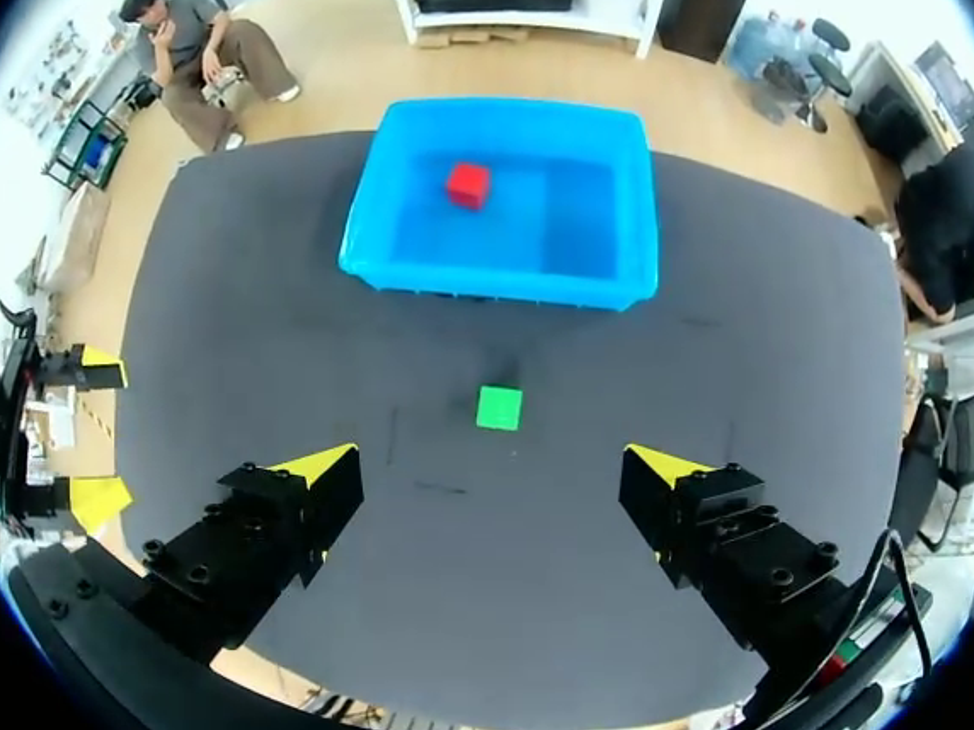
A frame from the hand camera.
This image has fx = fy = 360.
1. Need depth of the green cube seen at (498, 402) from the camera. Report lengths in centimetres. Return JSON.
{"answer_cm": 26.0}
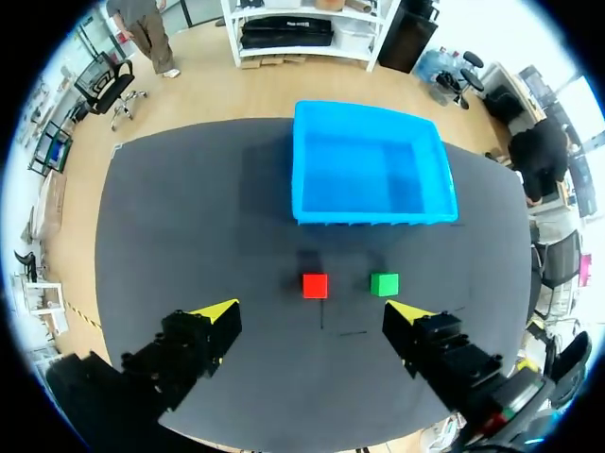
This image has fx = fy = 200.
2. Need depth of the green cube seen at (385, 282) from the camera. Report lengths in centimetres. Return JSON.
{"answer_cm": 24.7}
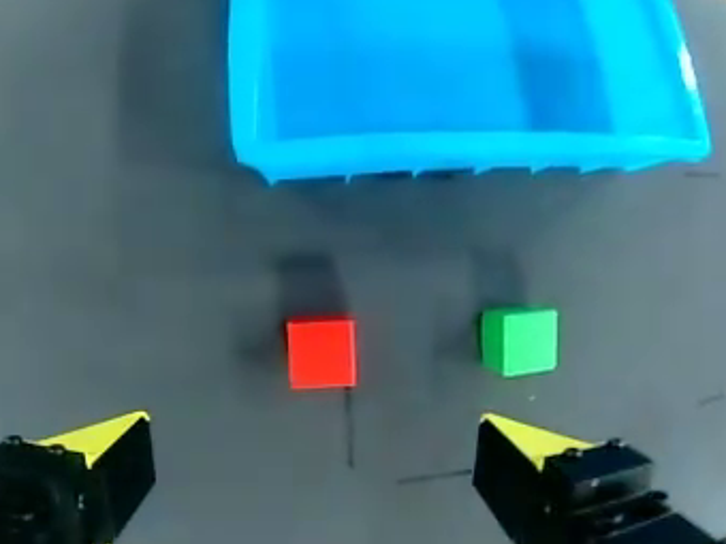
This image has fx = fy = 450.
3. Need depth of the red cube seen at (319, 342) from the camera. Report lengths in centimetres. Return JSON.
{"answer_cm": 19.3}
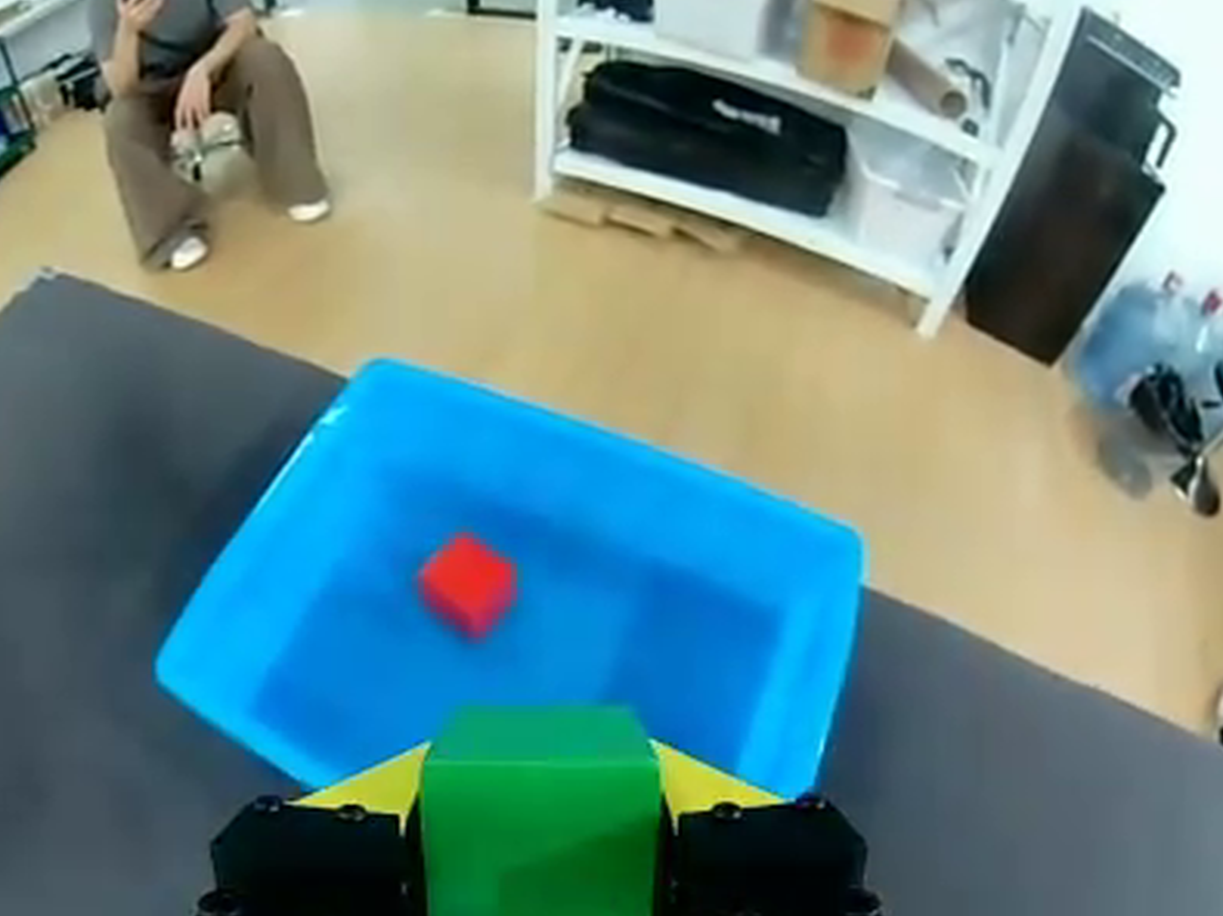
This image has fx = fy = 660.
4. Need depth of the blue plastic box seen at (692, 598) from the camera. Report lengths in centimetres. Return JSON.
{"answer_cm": 30.2}
